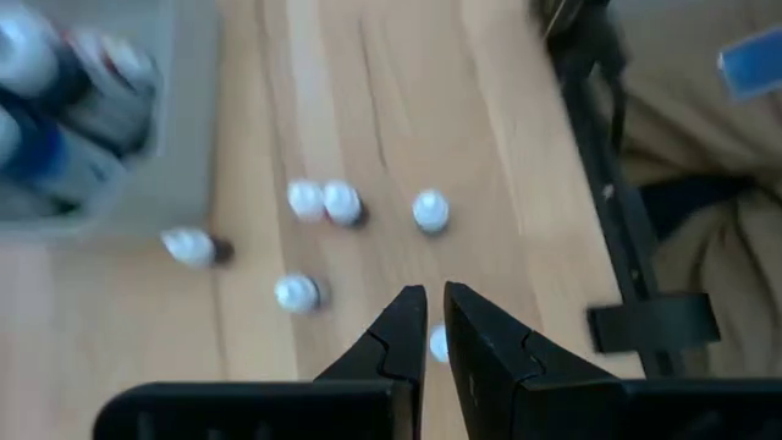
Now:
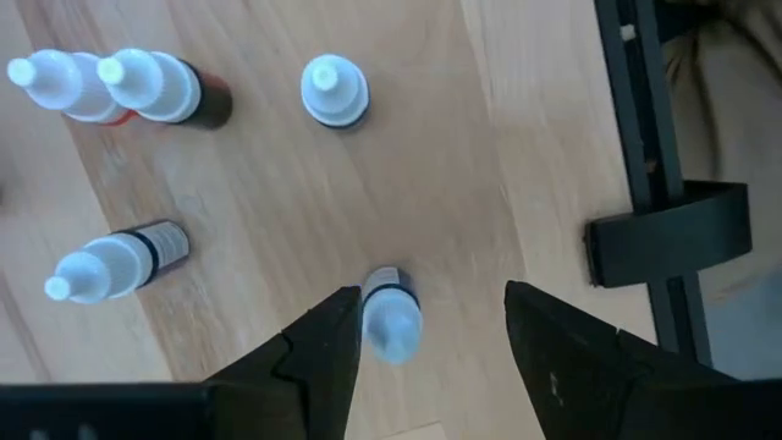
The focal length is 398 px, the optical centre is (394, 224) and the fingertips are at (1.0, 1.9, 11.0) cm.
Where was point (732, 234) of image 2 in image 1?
[699, 324]
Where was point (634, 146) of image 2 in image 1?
[621, 262]
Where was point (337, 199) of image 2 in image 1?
[422, 277]
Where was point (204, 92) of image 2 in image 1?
[362, 209]
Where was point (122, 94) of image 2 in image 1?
[332, 205]
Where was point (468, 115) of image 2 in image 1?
[508, 234]
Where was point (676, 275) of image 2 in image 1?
[661, 349]
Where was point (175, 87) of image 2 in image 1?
[353, 204]
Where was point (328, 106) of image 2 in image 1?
[427, 218]
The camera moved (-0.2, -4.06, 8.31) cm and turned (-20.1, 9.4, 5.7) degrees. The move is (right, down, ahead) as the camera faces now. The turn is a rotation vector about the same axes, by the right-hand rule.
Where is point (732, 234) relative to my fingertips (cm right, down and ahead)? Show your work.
In image 1: (699, 324)
Lens distortion: small
Without the rotation = (699, 324) rotated by (20.1, -9.4, -5.7) degrees = (604, 155)
Disparity in x = 604 - 732 = -128 px
Pixels from centre = 604 - 394 = 210 px
Depth = (focal length * move right - pixels from centre * move ahead) / disparity = (398 * (-0.2) - 210 * 8.31) / (-128) = (-79.6 - 1745.1) / (-128) = -1824.7 / (-128) = 14.3 cm
Right of the camera ≈ 12.4 cm
Down from the camera ≈ 0.3 cm
Offset = (right, down, depth) - fingertips = (12.4, 0.3, 14.3) - (1.0, 1.9, 11.0) = (11.4, -1.6, 3.3) cm
Between the fingers? no
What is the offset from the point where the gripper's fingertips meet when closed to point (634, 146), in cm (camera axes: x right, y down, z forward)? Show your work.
In image 1: (621, 262)
Lens distortion: small
Without the rotation = (621, 262) rotated by (20.1, -9.4, -5.7) degrees = (543, 103)
Disparity in x = 543 - 634 = -91 px
Pixels from centre = 543 - 394 = 149 px
Depth = (focal length * move right - pixels from centre * move ahead) / disparity = (398 * (-0.2) - 149 * 8.31) / (-91) = (-79.6 - 1238.19) / (-91) = -1317.79 / (-91) = 14.5 cm
Right of the camera ≈ 8.9 cm
Down from the camera ≈ -2.9 cm
Offset = (right, down, depth) - fingertips = (8.9, -2.9, 14.5) - (1.0, 1.9, 11.0) = (7.9, -4.8, 3.5) cm
Between the fingers? no
